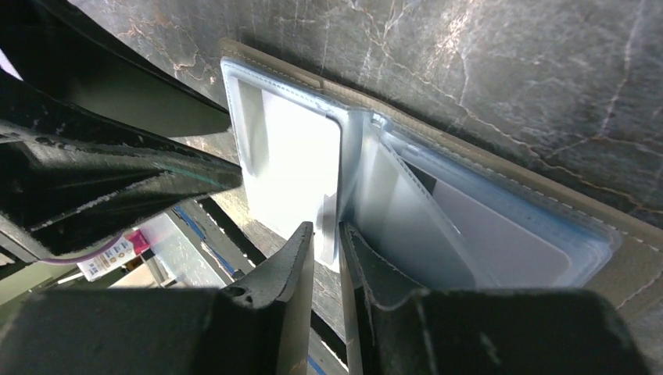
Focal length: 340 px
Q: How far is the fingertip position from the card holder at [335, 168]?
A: Around 0.038 m.
